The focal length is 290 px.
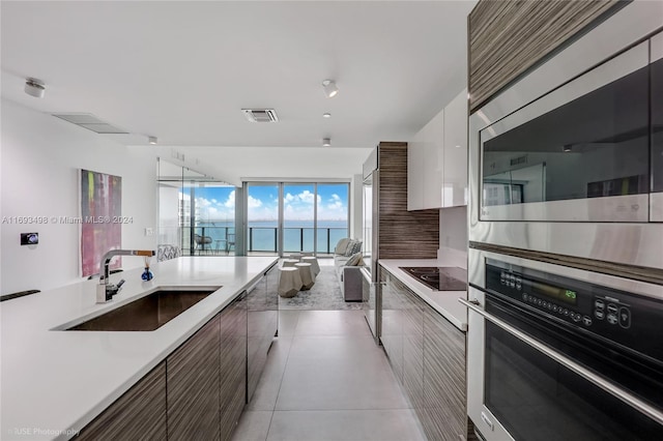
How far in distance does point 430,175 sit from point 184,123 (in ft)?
8.74

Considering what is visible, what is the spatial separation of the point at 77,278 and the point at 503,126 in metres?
4.38

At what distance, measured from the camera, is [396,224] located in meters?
3.11

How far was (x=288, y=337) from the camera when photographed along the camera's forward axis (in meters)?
3.33

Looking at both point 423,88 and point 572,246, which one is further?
point 423,88

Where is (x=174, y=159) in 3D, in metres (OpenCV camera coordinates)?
(-2.75, -1.06, 5.06)

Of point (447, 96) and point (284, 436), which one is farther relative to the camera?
point (447, 96)

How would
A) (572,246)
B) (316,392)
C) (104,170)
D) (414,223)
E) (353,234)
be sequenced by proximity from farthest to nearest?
1. (353,234)
2. (104,170)
3. (414,223)
4. (316,392)
5. (572,246)

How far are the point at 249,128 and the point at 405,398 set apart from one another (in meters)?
3.10

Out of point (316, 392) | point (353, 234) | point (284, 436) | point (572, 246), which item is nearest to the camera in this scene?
point (572, 246)

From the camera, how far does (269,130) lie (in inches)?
136

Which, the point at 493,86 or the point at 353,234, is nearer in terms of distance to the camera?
the point at 493,86

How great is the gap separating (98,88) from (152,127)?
1.02 m

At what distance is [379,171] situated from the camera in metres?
3.09

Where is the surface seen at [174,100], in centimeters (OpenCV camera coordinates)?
(-141, -107, 259)

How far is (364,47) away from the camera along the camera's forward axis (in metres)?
1.77

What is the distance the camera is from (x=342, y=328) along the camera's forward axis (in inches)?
142

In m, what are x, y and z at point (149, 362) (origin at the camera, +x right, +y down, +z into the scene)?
(-0.55, 0.43, 0.87)

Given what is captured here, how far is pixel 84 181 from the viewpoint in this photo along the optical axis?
3432 mm

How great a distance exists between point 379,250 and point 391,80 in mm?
1660

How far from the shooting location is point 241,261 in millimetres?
2977

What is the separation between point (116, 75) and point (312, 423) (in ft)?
9.28

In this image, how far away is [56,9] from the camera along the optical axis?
4.75 feet
